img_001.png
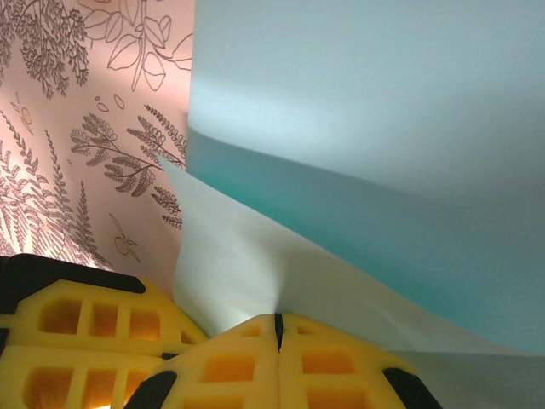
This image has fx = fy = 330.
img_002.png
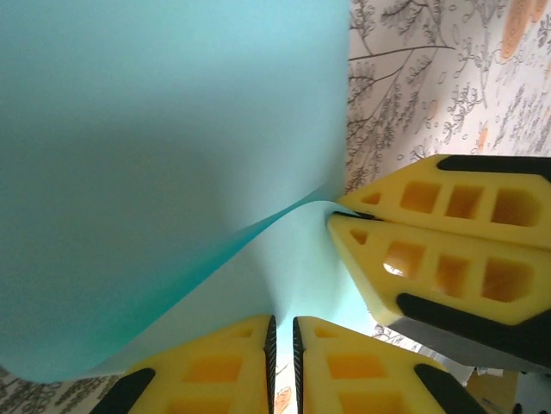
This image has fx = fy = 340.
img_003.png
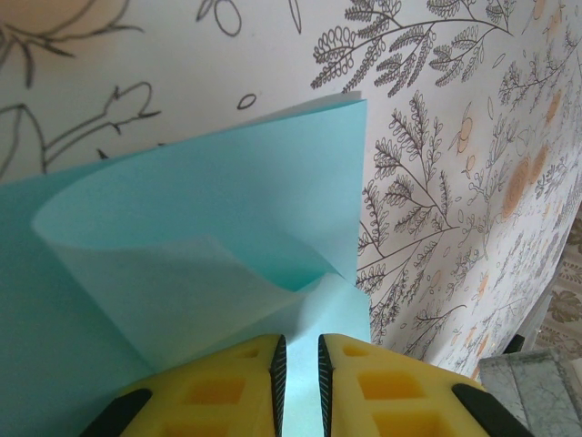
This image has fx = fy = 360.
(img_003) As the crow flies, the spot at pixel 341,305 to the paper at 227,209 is 5.8 centimeters.
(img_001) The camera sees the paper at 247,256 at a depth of 9.2 centimeters.
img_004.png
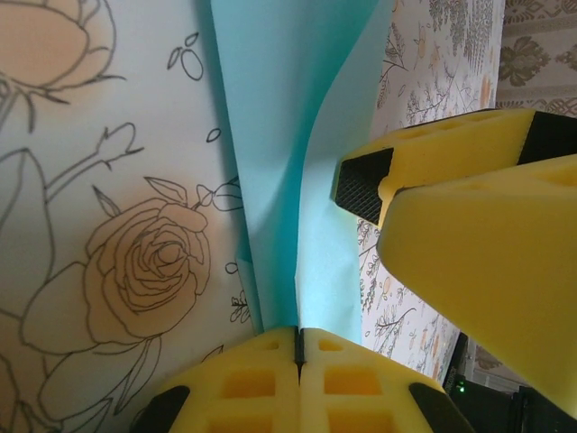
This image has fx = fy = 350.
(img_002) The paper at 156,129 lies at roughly 6.5 centimeters from the camera.
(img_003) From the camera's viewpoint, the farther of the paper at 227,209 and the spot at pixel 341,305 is the spot at pixel 341,305.
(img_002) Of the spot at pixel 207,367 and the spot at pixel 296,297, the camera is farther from the spot at pixel 296,297.
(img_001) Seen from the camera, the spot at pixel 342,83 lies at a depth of 6.4 centimeters.
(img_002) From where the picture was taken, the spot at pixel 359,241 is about 10.5 centimeters away.
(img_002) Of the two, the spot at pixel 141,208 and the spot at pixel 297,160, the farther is the spot at pixel 297,160.
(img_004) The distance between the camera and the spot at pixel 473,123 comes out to 10.6 centimeters.
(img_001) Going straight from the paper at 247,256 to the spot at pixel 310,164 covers 3.4 centimeters.
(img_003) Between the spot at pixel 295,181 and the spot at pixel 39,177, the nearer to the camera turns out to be the spot at pixel 39,177.
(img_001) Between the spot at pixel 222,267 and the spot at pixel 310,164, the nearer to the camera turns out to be the spot at pixel 310,164.
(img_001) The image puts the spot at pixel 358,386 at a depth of 5.8 centimeters.
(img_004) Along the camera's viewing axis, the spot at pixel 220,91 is 7.2 centimeters out.
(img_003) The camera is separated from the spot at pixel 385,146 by 10.0 centimeters.
